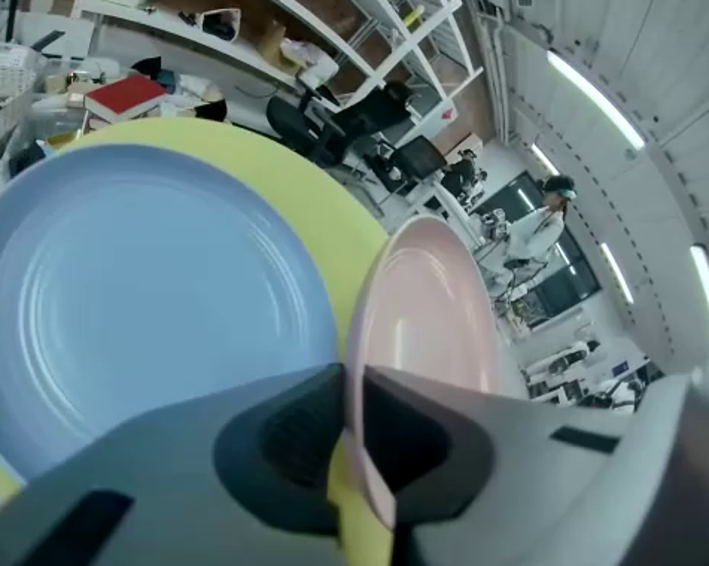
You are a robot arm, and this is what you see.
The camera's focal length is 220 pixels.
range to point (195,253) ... 15.9 cm
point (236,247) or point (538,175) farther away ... point (538,175)
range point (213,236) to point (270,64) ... 162.9 cm
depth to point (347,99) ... 154.4 cm
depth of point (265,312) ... 18.2 cm
